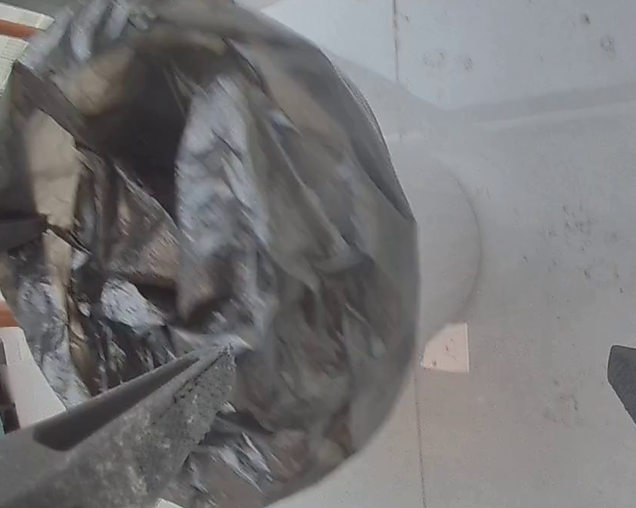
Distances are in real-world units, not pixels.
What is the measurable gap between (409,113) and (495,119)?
0.086 meters

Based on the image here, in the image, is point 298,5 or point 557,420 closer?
point 557,420

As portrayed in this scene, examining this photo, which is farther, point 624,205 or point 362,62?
point 362,62

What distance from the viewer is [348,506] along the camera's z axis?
1.511 ft

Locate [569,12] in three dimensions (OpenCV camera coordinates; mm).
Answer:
(198, -192, 237)

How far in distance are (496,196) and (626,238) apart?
0.367 feet

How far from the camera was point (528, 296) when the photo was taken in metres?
0.298

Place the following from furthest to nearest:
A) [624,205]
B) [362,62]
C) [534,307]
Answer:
[362,62]
[534,307]
[624,205]

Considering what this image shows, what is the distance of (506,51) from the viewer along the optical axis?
279 millimetres

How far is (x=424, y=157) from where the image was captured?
34.4 centimetres

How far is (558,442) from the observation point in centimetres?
29.4

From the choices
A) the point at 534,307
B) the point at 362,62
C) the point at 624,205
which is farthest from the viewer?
the point at 362,62

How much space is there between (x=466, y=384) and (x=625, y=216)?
20.2 centimetres

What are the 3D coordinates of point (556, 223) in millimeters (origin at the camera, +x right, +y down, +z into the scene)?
(185, -18, 275)

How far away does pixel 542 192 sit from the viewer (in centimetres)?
27.9

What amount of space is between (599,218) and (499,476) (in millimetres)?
257

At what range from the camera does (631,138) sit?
22.5 centimetres

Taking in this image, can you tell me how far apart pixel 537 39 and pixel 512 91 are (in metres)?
0.051

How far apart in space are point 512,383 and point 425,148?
0.225m

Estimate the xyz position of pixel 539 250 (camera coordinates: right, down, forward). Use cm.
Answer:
(17.5, 0.3, 28.7)

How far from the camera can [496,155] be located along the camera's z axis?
30.0 centimetres

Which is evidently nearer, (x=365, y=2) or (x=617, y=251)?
(x=617, y=251)

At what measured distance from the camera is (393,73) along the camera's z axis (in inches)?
13.93
